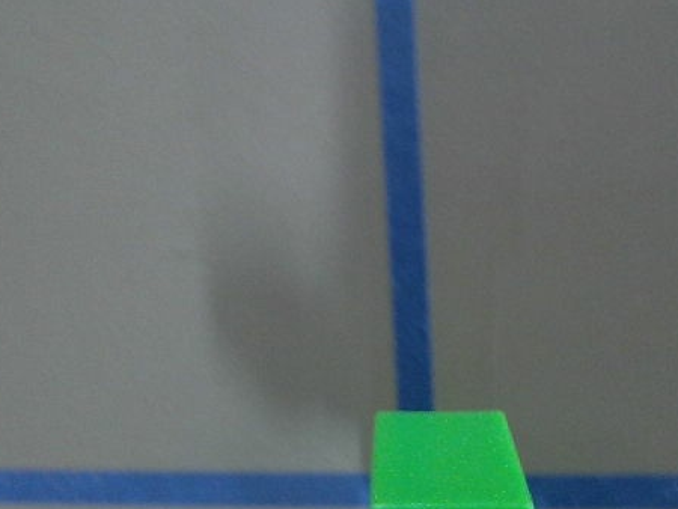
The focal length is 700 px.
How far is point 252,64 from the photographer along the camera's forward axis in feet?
0.593

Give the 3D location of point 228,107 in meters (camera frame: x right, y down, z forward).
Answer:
(-0.029, -0.039, 0.184)

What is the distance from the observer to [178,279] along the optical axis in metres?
0.193

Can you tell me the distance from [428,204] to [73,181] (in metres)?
0.096

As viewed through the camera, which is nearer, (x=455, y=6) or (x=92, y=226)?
(x=455, y=6)

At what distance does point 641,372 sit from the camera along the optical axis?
17.8 centimetres

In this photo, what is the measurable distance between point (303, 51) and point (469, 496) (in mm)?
113

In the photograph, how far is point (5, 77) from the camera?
191 mm

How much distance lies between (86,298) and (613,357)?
142 millimetres

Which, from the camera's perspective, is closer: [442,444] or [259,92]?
[442,444]

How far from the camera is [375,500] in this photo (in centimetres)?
13.4

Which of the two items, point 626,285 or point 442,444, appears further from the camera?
point 626,285

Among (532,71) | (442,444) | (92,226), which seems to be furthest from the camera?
(92,226)

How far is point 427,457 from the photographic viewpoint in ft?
0.480

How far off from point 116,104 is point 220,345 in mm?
70

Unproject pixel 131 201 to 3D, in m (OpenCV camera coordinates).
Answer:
(-0.055, -0.015, 0.191)

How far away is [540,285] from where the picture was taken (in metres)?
0.179

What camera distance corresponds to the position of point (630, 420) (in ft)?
0.593

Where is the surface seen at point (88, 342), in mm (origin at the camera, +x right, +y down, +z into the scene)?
(-69, 24, 199)

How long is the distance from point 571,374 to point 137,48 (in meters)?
0.142

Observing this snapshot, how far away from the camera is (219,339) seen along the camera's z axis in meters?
0.194

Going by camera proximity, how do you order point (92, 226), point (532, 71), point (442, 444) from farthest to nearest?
point (92, 226), point (532, 71), point (442, 444)
